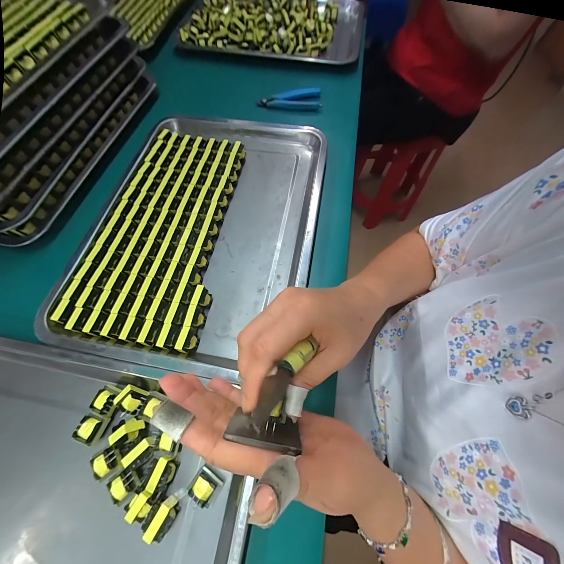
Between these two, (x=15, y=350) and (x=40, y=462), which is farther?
(x=15, y=350)

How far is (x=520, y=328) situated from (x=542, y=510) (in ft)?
0.36

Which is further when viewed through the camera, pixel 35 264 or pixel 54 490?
pixel 35 264

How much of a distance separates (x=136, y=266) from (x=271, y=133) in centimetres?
29.6

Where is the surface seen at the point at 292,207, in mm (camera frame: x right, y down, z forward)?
(16, -108, 345)

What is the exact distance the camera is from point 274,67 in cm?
48.5

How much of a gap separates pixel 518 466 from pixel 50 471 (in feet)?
1.25

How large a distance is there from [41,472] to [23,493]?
1.9cm

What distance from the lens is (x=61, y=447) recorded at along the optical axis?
0.23 meters

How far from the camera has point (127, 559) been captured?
0.660 feet

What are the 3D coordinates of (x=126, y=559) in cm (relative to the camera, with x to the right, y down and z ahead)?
(-13.1, 23.4, 20.1)

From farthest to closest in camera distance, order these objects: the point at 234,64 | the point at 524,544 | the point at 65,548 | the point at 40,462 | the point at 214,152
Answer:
the point at 234,64 → the point at 214,152 → the point at 40,462 → the point at 65,548 → the point at 524,544

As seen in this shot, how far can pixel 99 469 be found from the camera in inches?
8.10

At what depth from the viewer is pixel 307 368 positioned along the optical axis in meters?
0.17

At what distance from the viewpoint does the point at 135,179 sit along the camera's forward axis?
1.113 ft

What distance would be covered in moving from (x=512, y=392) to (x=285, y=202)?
0.31 m

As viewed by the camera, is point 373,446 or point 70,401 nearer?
point 70,401

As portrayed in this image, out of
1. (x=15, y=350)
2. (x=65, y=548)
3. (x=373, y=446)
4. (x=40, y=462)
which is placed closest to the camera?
(x=65, y=548)

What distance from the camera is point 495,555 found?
0.511 ft

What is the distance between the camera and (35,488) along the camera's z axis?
8.48 inches

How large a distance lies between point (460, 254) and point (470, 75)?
0.73 meters

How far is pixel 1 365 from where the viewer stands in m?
0.26

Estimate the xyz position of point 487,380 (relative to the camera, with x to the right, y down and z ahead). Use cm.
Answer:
(16.0, 7.7, 18.6)
